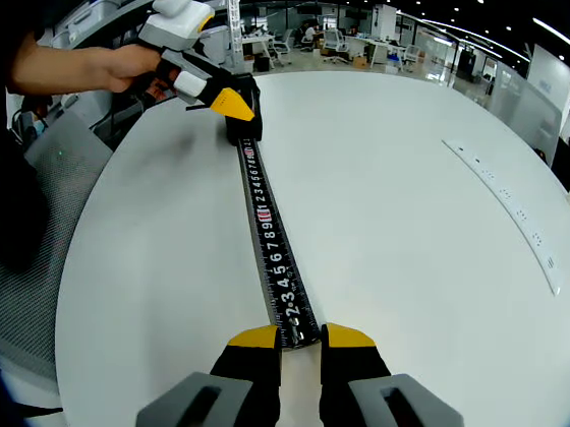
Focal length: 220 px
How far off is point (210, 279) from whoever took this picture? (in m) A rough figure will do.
0.15m

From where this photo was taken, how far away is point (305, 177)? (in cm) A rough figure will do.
22cm

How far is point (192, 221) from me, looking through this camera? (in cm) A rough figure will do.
19cm

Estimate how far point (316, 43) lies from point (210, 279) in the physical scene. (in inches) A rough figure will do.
214in

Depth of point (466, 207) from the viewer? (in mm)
179mm

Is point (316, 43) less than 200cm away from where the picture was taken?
Nope

